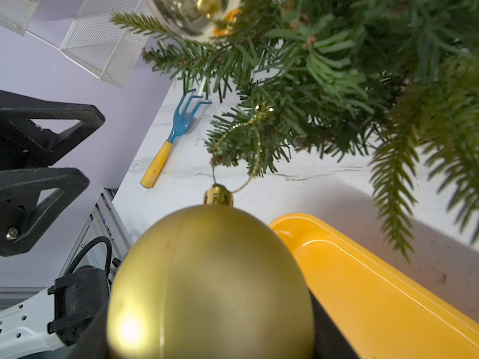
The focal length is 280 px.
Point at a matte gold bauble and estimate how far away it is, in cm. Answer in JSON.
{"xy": [212, 322], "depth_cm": 6.4}
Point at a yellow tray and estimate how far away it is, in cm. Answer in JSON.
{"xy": [425, 349], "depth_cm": 23.9}
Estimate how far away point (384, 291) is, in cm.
27.0
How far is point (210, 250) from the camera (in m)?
0.069
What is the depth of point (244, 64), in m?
0.149
